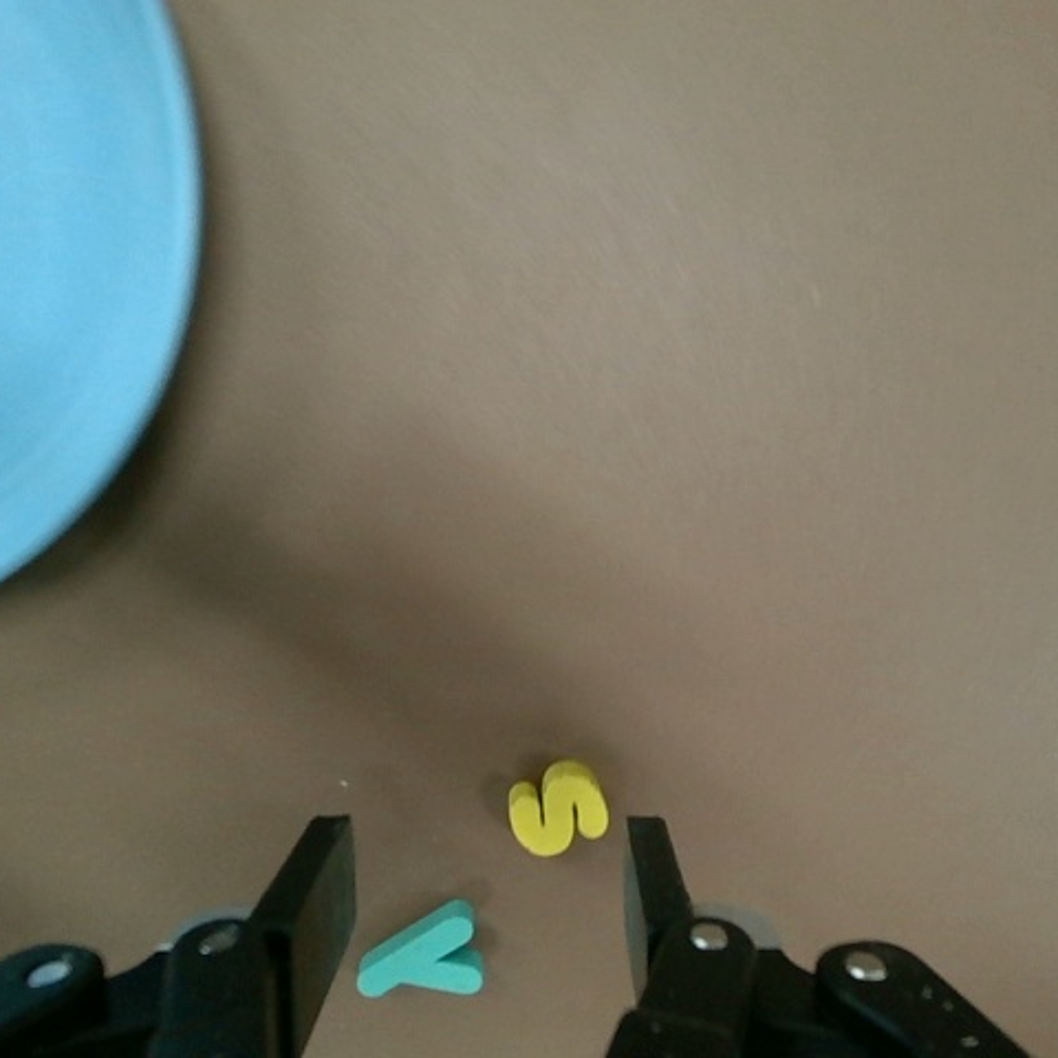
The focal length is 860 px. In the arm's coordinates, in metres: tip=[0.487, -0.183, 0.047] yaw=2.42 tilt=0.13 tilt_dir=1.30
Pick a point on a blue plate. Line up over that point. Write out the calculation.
Blue plate: at (16, 155)
Spot straight below the gripper: (486, 734)
Error right in the picture ≈ -0.097 m
Error up in the picture ≈ 0.141 m
Picture right, in the arm's axes = (cos(yaw), sin(yaw)) = (cos(2.42), sin(2.42)) = (-0.751, 0.661)
Picture up, in the arm's axes = (-sin(yaw), cos(yaw)) = (-0.661, -0.751)
Move = error right · picture right + error up · picture up = -0.097 · (-0.751, 0.661) + 0.141 · (-0.661, -0.751) = (-0.020, -0.170) m
Target = tip + move = (0.487, -0.183) + (-0.020, -0.170) = (0.467, -0.353) m
Distance to move = √((-0.020)² + (-0.170)²) = 0.171 m
Lined up to begin with (within 0.02 m)? 0.171 ≥ 0.02, so no
